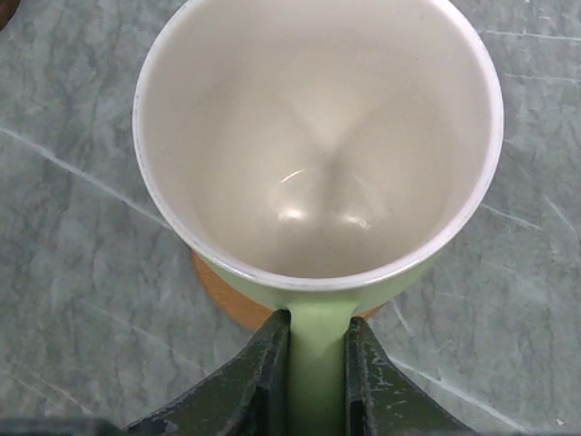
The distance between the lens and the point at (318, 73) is 16.2 cm.
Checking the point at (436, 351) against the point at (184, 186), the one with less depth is the point at (184, 186).
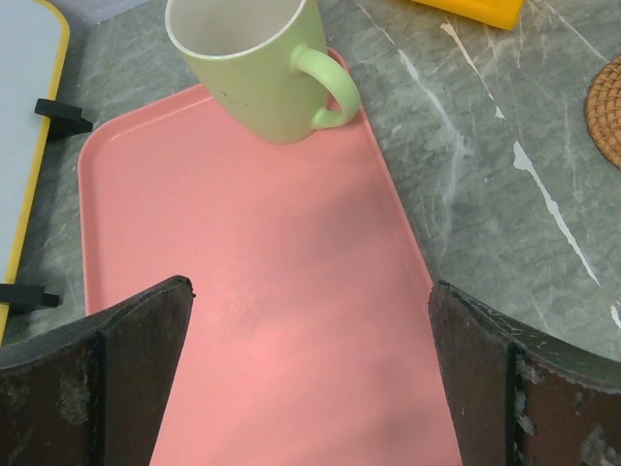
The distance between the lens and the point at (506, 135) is 26.9 cm.
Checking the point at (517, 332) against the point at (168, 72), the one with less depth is the point at (517, 332).
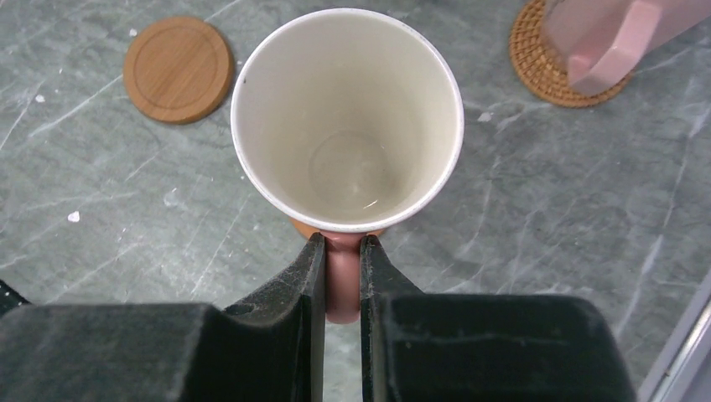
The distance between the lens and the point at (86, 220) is 28.8 cm.
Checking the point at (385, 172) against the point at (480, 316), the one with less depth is the point at (480, 316).
